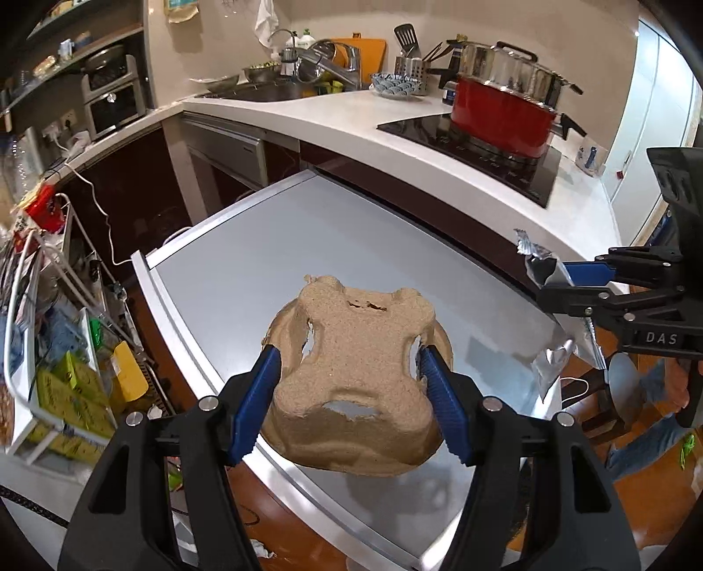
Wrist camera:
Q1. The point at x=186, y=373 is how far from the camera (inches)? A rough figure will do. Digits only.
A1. 9

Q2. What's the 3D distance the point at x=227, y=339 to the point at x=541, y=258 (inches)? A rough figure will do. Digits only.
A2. 12

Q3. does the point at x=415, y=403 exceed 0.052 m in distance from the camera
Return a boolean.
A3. true

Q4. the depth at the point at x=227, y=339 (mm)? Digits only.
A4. 277

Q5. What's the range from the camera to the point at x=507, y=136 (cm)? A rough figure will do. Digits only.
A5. 33

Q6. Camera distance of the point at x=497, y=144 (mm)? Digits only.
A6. 351

